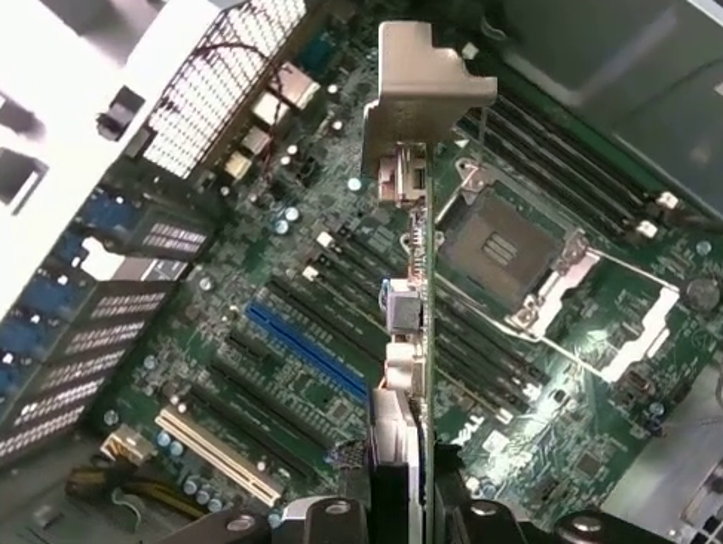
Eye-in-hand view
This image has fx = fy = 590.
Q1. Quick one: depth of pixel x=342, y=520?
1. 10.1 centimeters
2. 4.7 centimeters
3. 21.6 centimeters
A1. 1

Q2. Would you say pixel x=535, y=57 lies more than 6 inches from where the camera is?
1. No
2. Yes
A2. 2

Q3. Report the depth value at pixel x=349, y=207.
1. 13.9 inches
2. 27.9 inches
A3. 1

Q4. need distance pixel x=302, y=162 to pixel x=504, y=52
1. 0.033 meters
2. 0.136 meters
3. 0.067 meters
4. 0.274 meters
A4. 2

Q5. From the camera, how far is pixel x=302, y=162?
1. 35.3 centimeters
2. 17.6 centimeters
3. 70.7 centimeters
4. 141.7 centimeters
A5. 1

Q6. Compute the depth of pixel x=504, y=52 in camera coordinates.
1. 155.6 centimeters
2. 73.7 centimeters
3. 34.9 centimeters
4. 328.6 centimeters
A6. 3

